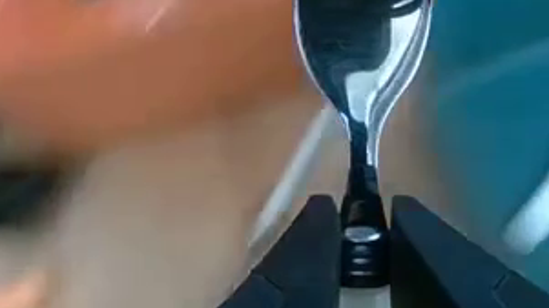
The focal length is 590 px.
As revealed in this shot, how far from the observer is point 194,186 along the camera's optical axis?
33.7 centimetres

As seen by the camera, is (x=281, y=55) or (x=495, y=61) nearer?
(x=281, y=55)

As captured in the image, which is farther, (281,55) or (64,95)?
(281,55)

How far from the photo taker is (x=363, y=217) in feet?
0.333

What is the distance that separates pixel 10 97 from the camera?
26.1cm

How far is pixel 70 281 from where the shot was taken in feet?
1.063

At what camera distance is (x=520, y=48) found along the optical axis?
34.1 centimetres

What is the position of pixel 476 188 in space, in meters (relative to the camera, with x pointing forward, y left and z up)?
(0.319, -0.111, -0.019)

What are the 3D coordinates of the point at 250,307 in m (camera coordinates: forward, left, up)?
(0.068, 0.003, -0.017)

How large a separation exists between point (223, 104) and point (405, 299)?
26.2 cm

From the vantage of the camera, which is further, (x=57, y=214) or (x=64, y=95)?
(x=57, y=214)

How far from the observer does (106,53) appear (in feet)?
0.813

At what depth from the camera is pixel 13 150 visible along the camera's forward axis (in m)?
0.353

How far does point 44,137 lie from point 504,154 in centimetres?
24.7

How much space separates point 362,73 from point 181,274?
0.798 ft

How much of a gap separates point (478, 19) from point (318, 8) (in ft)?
0.779

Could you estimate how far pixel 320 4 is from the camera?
9.7 cm

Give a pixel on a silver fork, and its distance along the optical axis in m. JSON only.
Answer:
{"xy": [363, 26], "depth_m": 0.097}
